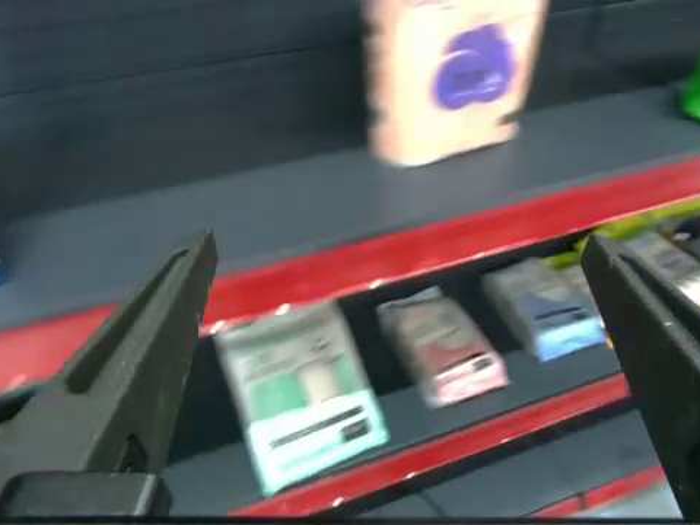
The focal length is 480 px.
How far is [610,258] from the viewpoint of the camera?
10.9 centimetres

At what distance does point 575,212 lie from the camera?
42.2cm

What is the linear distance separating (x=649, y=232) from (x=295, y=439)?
735 millimetres

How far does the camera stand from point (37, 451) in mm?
68

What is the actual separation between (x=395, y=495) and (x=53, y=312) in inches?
32.44

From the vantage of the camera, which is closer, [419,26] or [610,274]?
[610,274]

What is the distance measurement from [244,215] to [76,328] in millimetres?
160

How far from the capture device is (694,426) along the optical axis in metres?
0.080

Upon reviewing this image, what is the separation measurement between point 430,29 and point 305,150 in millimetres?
187

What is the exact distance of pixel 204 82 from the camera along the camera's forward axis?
1.912 feet

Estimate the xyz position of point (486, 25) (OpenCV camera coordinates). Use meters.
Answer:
(0.110, -0.191, 0.384)

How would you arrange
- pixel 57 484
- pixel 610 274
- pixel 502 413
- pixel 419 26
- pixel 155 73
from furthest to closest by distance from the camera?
pixel 502 413, pixel 155 73, pixel 419 26, pixel 610 274, pixel 57 484

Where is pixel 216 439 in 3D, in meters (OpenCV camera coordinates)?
(-0.200, 0.267, 0.717)

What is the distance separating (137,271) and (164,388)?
320mm

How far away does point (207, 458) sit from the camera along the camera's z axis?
69.9cm

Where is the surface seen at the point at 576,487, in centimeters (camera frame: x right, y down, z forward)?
(48.0, 47.8, 98.1)

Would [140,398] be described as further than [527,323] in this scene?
No

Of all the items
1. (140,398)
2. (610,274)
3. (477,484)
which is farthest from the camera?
(477,484)

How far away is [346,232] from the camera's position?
1.297 ft

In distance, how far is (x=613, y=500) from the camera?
100.8cm

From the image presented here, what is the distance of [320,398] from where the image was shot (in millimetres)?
673

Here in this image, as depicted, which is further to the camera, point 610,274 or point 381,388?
point 381,388

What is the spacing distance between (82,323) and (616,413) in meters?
1.121
